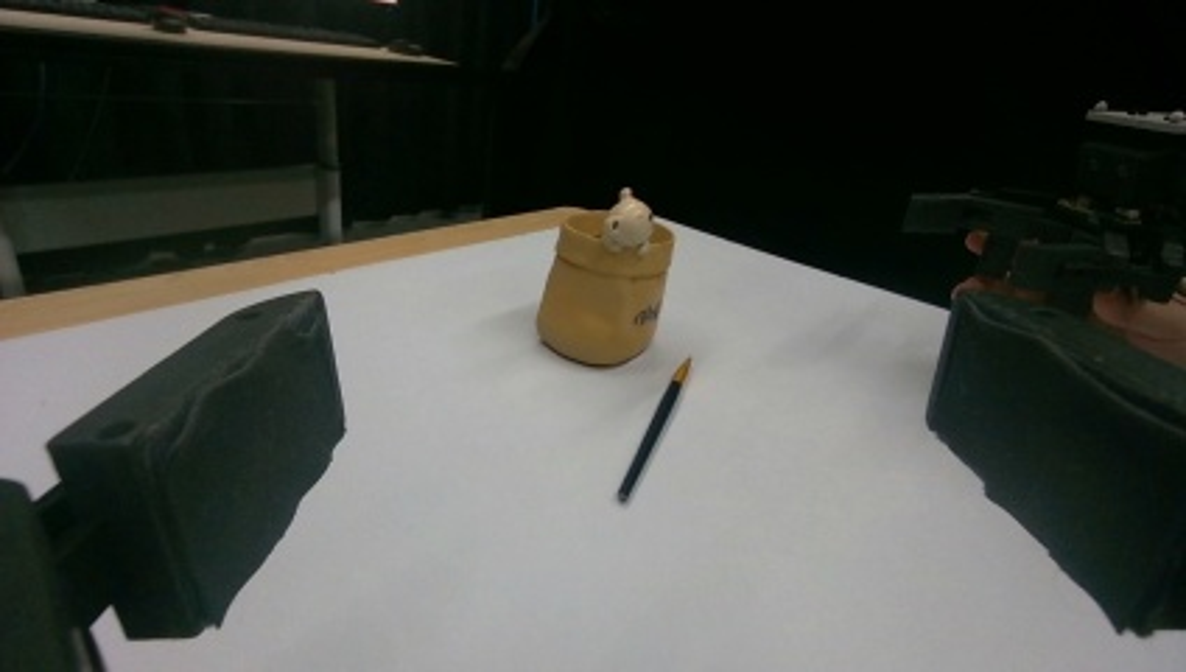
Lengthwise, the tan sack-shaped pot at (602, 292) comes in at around 0.106 metres.
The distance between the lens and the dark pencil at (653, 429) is 0.316 metres.
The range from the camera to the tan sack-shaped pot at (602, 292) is 0.356 metres.
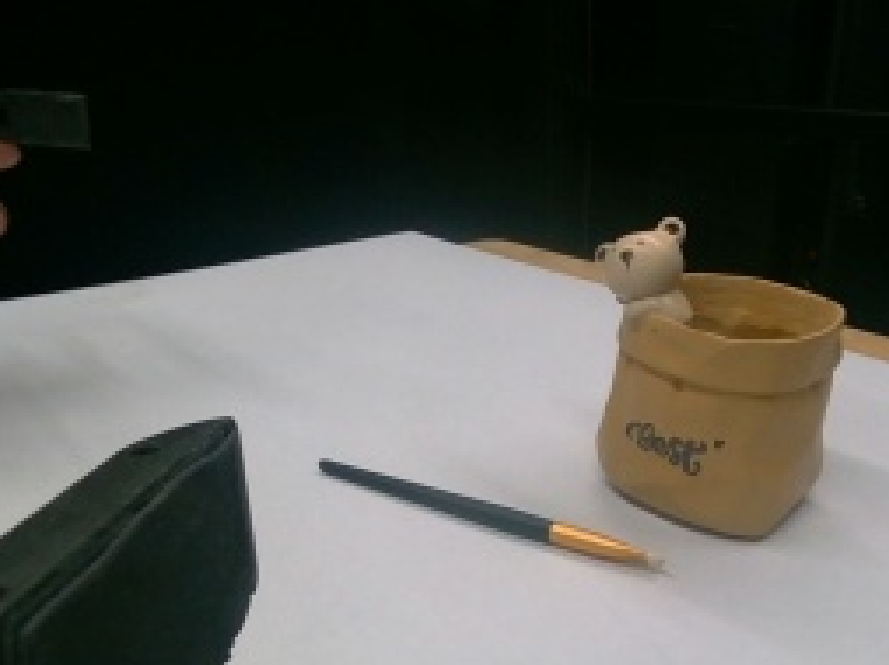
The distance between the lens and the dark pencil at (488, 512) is 0.279 metres.
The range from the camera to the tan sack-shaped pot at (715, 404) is 0.252 metres.
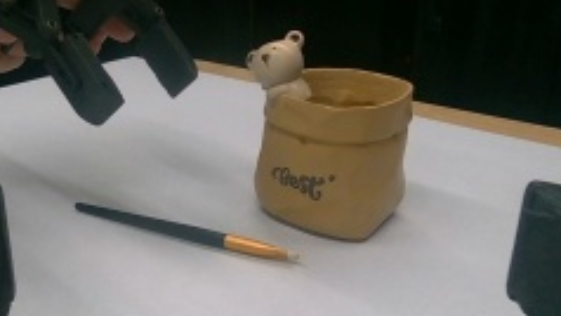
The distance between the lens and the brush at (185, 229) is 0.288 metres.
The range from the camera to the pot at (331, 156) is 0.259 metres.
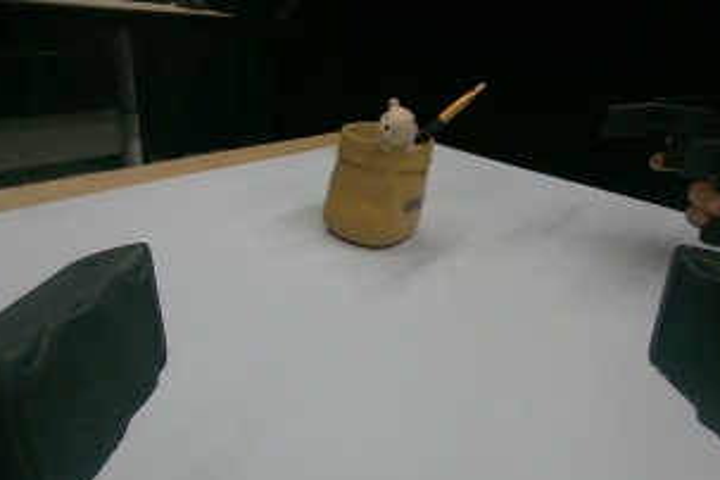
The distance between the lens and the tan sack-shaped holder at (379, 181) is 0.370 metres.
